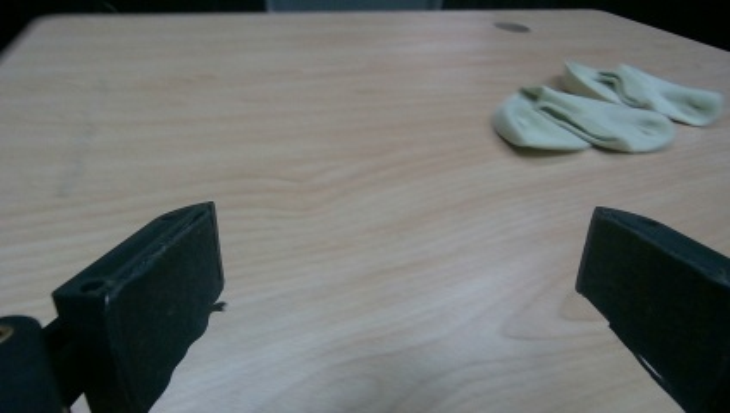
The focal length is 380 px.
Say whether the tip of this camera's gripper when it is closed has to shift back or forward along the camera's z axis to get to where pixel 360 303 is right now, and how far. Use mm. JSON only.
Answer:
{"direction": "forward", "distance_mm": 39}

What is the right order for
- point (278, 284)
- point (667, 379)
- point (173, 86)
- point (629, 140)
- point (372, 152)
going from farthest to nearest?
point (173, 86) > point (629, 140) > point (372, 152) > point (278, 284) > point (667, 379)

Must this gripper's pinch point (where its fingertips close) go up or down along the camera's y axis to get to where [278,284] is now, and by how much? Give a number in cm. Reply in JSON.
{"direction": "down", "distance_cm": 2.5}

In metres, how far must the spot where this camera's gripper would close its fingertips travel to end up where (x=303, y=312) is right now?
0.059

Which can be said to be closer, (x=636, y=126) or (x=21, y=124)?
(x=21, y=124)

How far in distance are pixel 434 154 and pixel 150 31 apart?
1.170ft

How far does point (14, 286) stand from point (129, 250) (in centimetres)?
12.9

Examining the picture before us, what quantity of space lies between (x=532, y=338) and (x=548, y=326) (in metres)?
0.010

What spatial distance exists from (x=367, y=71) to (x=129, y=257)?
1.047 feet

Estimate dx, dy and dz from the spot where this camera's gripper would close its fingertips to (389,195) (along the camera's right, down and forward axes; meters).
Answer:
(0.004, -0.014, 0.094)

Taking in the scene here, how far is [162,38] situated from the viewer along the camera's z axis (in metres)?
0.386

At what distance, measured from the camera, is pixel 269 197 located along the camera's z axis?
0.200 metres

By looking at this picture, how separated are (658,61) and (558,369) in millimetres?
476

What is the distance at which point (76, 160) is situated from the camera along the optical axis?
0.213m

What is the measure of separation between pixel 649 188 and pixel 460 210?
0.428ft

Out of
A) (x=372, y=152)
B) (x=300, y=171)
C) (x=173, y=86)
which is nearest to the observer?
(x=300, y=171)

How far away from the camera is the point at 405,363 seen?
0.440 ft

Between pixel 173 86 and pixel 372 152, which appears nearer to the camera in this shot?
pixel 372 152

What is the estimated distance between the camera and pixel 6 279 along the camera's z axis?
5.88 inches

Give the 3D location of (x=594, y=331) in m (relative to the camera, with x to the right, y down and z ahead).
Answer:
(0.093, 0.050, 0.150)

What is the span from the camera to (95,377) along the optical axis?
5.6 centimetres

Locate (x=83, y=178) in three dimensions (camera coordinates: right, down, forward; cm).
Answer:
(-15.3, -1.6, 20.2)

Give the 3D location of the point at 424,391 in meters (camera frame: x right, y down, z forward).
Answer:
(0.020, 0.063, 0.127)

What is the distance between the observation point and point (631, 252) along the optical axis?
3.04 inches

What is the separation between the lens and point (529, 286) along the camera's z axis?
166 millimetres

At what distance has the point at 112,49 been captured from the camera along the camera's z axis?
35.3cm

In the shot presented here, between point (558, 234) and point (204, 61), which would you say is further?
point (204, 61)
